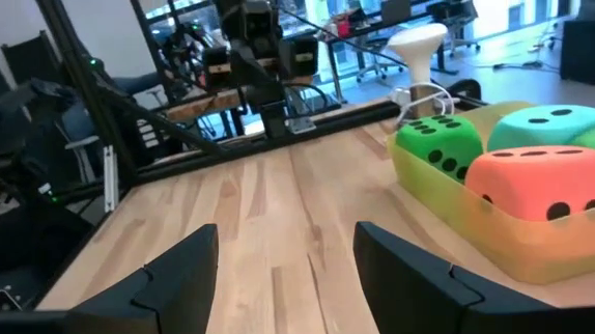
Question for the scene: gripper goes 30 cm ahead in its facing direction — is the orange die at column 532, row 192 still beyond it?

no

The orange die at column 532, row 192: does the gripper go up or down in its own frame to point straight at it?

down

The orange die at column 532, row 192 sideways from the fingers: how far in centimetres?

right 19.4 cm

